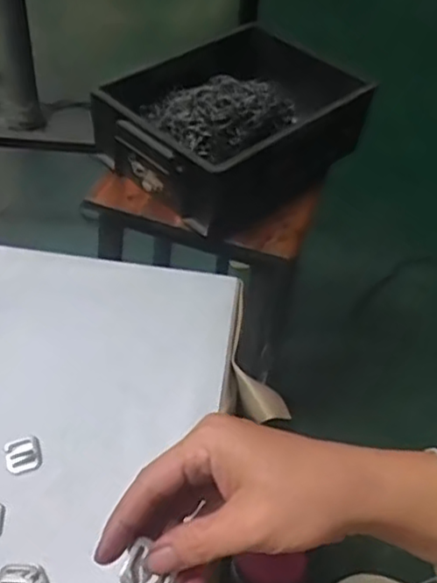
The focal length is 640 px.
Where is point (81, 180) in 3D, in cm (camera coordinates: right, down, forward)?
(-35.7, -29.0, 166.9)

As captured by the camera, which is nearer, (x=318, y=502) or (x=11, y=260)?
(x=318, y=502)

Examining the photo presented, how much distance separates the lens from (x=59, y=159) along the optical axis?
5.427 feet

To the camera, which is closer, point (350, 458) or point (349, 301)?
point (350, 458)

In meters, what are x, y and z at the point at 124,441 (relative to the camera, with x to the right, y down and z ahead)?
(-0.068, 0.109, 0.463)

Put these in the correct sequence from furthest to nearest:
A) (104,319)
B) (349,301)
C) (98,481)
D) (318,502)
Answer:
1. (349,301)
2. (104,319)
3. (98,481)
4. (318,502)

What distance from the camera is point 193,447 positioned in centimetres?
30.3

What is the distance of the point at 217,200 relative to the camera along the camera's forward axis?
2.607 ft

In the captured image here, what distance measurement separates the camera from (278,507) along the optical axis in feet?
0.954

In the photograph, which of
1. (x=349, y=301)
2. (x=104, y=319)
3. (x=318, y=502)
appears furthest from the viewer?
(x=349, y=301)

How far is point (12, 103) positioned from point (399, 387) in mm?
1353

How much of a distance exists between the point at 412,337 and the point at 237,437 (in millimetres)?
1338

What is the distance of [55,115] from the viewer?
202.6cm

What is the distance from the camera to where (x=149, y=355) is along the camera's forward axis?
524 millimetres

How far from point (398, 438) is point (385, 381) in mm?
145

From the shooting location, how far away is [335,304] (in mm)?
1555

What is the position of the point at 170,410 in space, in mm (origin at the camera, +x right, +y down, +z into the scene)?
(-36, 90, 482)

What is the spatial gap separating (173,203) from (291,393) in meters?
0.866

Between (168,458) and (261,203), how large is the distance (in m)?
0.565

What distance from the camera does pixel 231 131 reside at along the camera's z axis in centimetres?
84.1

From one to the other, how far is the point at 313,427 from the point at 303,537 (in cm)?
133.5

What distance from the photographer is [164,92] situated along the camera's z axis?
91.2 centimetres

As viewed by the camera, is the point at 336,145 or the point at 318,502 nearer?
the point at 318,502
